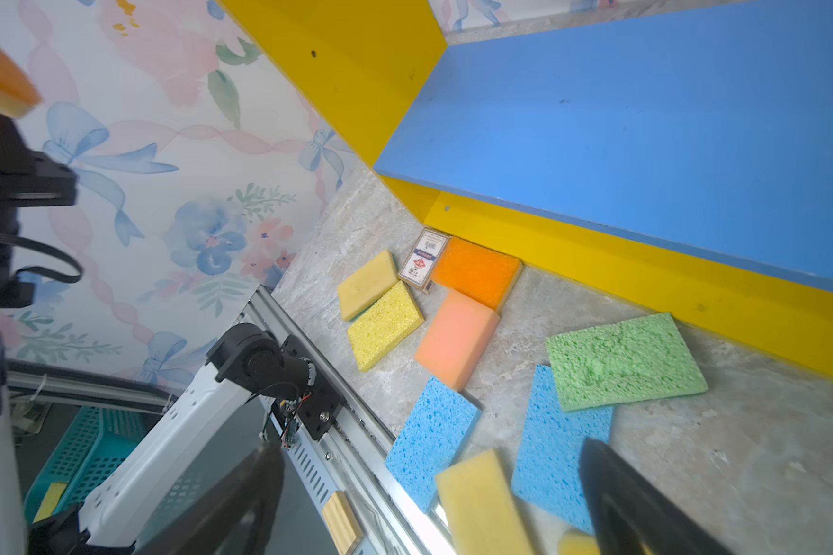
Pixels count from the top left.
If the image were flipped vertically, which would be further left, the green sponge at (623, 362) or the pale yellow sponge at (393, 317)? The pale yellow sponge.
If you edit the photo so the green sponge at (623, 362) and the pale yellow sponge at (393, 317) trade places, would the green sponge at (623, 362) then be on the left or right of the pale yellow sponge at (393, 317)? Left.
